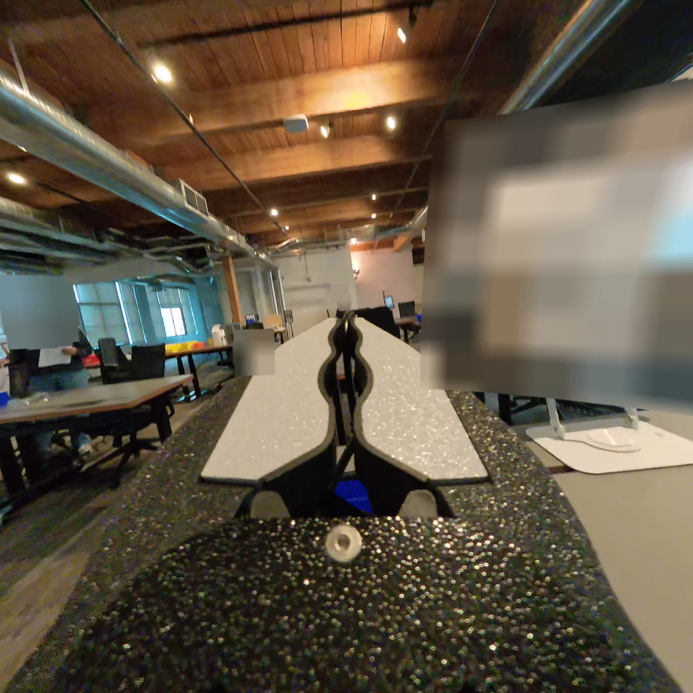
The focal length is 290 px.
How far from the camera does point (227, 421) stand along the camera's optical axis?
3.04 inches

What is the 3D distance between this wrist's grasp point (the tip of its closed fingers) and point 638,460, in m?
0.597

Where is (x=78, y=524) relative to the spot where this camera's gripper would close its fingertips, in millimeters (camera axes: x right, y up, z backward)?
(-1646, -1102, -1640)

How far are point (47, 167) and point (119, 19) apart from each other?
9.690ft

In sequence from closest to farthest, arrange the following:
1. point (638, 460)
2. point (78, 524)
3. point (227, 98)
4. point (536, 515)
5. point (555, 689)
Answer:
point (555, 689) → point (536, 515) → point (638, 460) → point (78, 524) → point (227, 98)

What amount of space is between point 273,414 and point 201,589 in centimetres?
4.0

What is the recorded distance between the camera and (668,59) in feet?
6.264

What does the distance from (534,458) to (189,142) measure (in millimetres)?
5021

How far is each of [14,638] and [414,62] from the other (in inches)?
189.41

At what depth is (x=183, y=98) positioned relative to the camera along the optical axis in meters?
2.981

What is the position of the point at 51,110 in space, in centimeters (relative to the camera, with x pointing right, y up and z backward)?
(-214.0, 171.2, -211.1)

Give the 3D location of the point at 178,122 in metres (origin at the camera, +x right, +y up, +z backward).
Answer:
(-1.735, 2.318, -3.009)

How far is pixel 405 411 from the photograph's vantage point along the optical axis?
0.266 feet

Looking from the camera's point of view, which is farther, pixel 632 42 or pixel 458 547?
pixel 632 42

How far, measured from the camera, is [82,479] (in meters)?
2.352

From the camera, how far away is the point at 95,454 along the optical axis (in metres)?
2.675

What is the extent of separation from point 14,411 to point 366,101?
12.896 feet

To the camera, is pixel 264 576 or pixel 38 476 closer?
pixel 264 576

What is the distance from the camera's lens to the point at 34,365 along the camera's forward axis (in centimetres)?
283.3

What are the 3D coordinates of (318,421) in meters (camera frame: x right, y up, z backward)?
(-0.007, -0.020, -0.078)

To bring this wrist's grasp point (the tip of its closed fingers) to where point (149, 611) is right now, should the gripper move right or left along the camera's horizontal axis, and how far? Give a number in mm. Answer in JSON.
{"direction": "left", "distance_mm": 28}

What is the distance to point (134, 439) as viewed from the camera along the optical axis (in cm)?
247.6

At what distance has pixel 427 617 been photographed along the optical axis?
42mm

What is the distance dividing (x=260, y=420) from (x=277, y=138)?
4.881 metres

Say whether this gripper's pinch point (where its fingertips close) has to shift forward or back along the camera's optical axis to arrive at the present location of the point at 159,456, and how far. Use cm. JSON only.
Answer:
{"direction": "back", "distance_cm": 7.6}

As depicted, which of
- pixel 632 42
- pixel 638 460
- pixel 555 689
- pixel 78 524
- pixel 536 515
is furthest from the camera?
pixel 632 42
